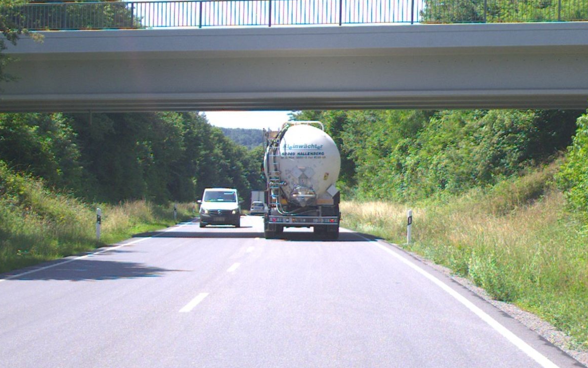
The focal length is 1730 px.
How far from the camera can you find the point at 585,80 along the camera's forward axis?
59.1 meters

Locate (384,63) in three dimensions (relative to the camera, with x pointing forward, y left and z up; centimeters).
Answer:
(6087, -320, 422)

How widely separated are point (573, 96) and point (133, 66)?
15972mm

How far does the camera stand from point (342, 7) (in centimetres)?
5985

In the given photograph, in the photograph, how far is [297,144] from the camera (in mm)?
55503

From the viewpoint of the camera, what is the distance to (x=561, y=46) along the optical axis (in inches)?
2317

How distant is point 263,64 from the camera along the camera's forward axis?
61946mm

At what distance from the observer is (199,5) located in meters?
60.9

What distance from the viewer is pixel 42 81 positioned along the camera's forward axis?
2519 inches

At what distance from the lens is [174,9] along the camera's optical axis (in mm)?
61805

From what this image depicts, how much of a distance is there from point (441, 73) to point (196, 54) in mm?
8939

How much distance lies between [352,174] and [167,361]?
4079 cm

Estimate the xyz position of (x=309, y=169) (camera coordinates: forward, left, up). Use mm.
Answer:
(55284, -483, 469)

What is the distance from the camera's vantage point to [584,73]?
59.1 m

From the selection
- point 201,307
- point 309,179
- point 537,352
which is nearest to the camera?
point 537,352

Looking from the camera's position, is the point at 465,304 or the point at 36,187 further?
the point at 36,187

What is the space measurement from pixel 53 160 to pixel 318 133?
947 inches

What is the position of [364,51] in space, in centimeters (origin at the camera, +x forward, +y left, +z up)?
(6092, -249, 463)

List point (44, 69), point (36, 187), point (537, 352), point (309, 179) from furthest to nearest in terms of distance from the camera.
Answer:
point (36, 187) > point (44, 69) > point (309, 179) > point (537, 352)

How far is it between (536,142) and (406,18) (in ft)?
47.8

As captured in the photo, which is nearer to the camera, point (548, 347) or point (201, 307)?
point (548, 347)

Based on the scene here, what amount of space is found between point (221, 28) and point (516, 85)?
10521mm

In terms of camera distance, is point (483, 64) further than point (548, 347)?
Yes
